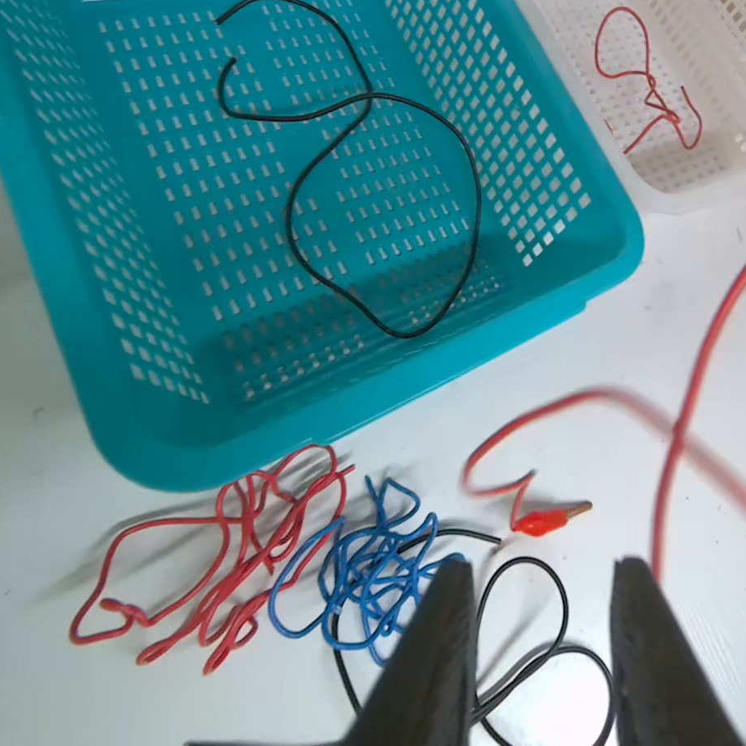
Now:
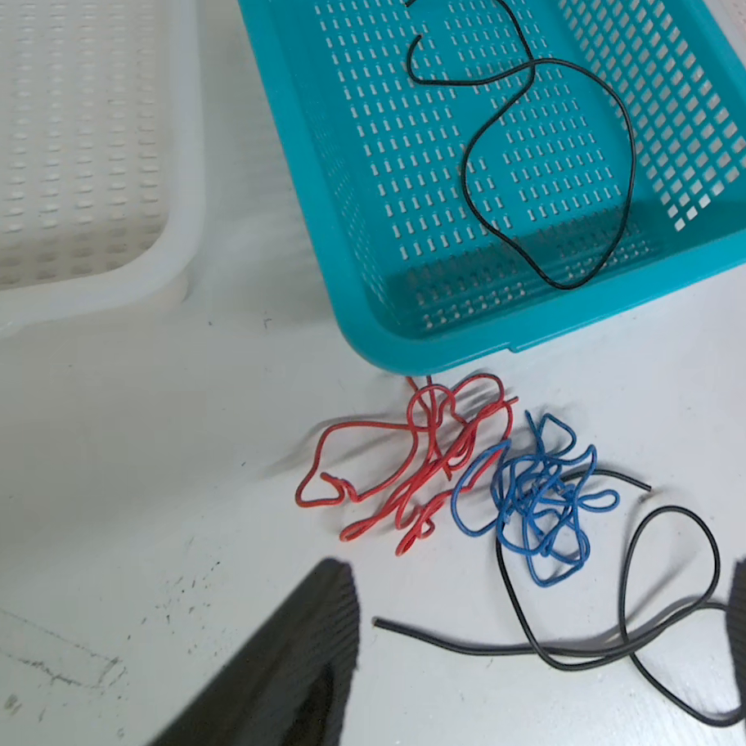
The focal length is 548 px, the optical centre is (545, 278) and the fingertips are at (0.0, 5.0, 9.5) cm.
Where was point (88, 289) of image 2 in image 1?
out of view
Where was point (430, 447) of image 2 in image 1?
[246, 541]
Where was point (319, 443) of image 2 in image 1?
[108, 555]
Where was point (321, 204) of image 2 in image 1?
[73, 296]
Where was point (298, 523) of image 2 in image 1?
[77, 659]
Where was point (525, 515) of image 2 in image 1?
[361, 599]
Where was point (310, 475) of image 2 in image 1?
[89, 604]
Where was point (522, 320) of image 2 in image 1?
[355, 395]
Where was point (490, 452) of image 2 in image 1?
[319, 535]
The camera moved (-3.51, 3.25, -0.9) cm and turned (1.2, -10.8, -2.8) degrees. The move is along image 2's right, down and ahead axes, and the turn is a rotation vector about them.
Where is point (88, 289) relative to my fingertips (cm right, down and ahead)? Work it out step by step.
Match in image 1: out of view, so can't triangulate
Depth by eye ≈ 19.9 cm
Right of the camera = (x - centre x) × depth / focal length = (88 - 545) × 19.9 / 548 = -16.6 cm
Down from the camera = (y - centre y) × depth / focal length = (289 - 278) × 19.9 / 548 = 0.4 cm
Offset = (right, down, depth) - fingertips = (-16.6, 0.4, 19.9) - (0.0, 5.0, 9.5) = (-16.6, -4.6, 10.4) cm
Between the fingers? no
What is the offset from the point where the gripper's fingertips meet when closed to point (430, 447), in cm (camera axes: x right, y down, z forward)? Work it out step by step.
Match in image 1: (246, 541)
Lens distortion: small
Corrected for the turn = (246, 541) rotated by (-1.2, 10.8, 2.8) degrees = (355, 522)
Shift in x = 355 - 430 = -75 px
Pixels from centre = 355 - 545 = -190 px
Depth = (focal length × move right - pixels from centre × move ahead) / shift = (548 × (-3.51) - (-190) × (-0.9)) / (-75) = (-1923.48 - 171) / (-75) = -2094.48 / (-75) = 27.9 cm
Right of the camera ≈ -5.9 cm
Down from the camera ≈ 8.1 cm
Offset = (right, down, depth) - fingertips = (-5.9, 8.1, 27.9) - (0.0, 5.0, 9.5) = (-5.9, 3.1, 18.4) cm
Between the fingers? no
